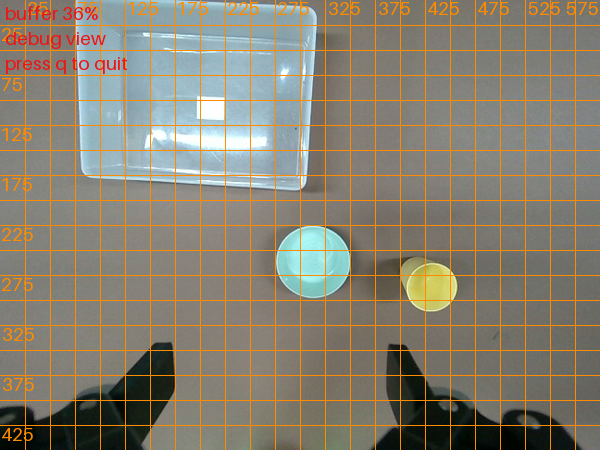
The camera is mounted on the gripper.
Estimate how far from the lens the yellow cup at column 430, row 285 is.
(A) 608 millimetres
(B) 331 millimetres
(A) 608 millimetres

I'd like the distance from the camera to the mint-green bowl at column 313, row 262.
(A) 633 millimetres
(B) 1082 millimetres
(A) 633 millimetres

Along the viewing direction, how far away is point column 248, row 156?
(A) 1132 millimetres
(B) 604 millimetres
(B) 604 millimetres

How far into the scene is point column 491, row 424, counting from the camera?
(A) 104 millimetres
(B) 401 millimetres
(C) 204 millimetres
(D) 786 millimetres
(A) 104 millimetres

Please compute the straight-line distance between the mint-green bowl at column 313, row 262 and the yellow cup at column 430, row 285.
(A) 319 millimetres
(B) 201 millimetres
(B) 201 millimetres

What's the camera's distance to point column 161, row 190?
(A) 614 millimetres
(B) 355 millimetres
(A) 614 millimetres

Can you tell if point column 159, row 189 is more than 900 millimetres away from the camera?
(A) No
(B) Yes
(A) No

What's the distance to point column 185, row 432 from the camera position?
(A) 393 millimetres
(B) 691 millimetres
(B) 691 millimetres

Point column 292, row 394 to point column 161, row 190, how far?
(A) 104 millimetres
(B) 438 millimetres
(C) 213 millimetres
(B) 438 millimetres

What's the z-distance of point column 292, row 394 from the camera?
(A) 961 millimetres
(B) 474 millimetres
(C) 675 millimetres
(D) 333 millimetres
(C) 675 millimetres

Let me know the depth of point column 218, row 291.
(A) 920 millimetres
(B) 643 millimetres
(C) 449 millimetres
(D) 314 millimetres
(B) 643 millimetres

